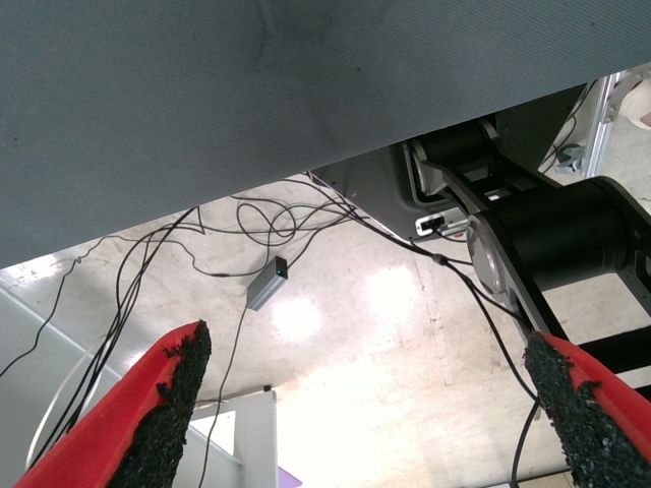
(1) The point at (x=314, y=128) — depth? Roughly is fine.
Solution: Looks like 0.19 m.
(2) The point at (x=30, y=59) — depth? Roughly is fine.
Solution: Looks like 0.15 m.
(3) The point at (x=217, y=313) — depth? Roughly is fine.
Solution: Looks like 1.62 m.
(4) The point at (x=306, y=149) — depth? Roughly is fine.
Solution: Looks like 0.20 m.
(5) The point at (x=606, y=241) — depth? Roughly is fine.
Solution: Looks like 0.45 m.
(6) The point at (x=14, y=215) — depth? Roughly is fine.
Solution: Looks like 0.20 m.
